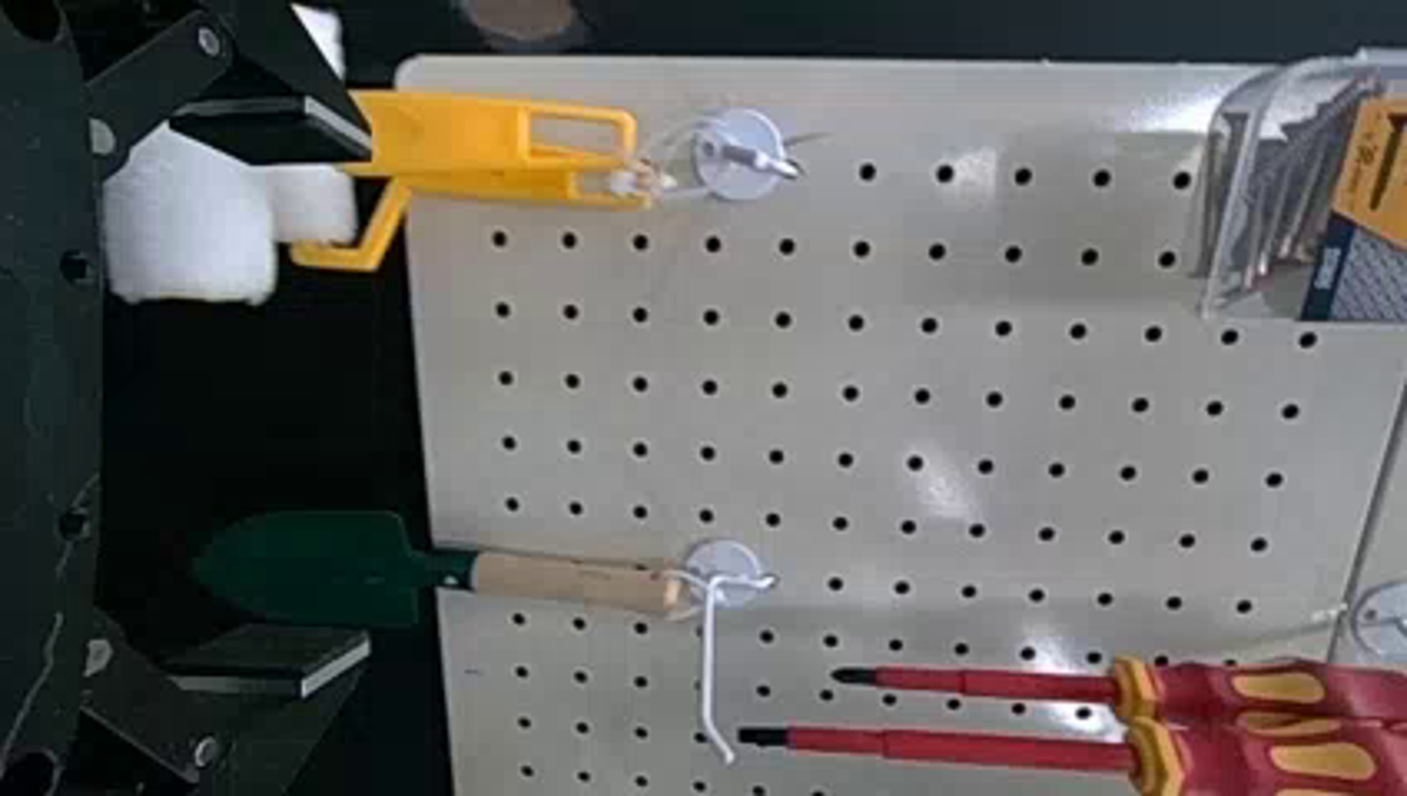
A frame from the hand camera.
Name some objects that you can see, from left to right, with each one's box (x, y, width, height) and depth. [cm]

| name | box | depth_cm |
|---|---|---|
| white sponge | [103, 7, 252, 298] | 20.8 |
| yellow plastic tool | [292, 90, 358, 182] | 20.3 |
| white pegboard | [402, 60, 1002, 736] | 29.3 |
| white hook | [607, 109, 206, 93] | 27.3 |
| white hook | [667, 541, 113, 225] | 31.8 |
| red screwdriver | [833, 657, 574, 66] | 24.2 |
| clear plastic box | [1195, 50, 212, 268] | 17.7 |

